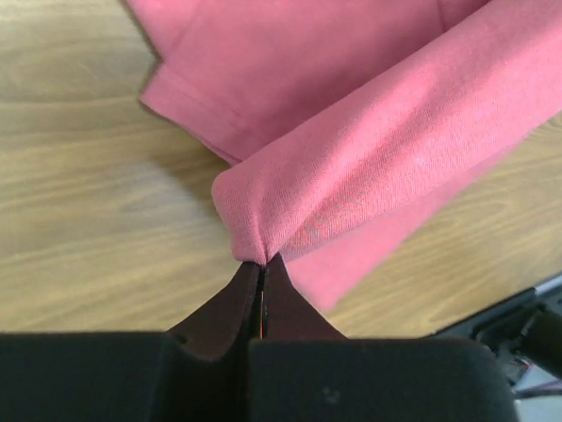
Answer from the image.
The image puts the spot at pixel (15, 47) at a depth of 16.5 cm.
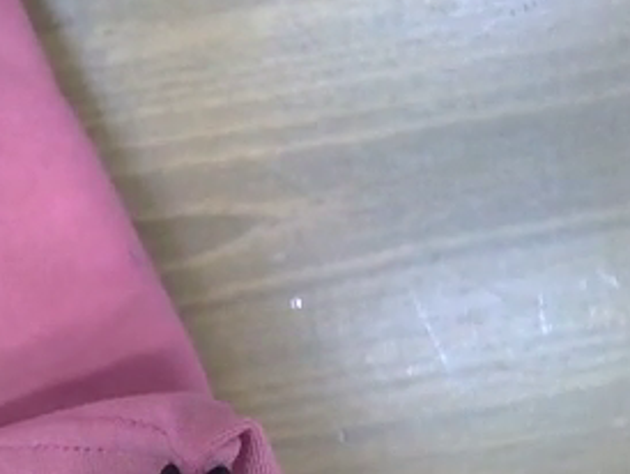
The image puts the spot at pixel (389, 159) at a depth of 19.4 cm.
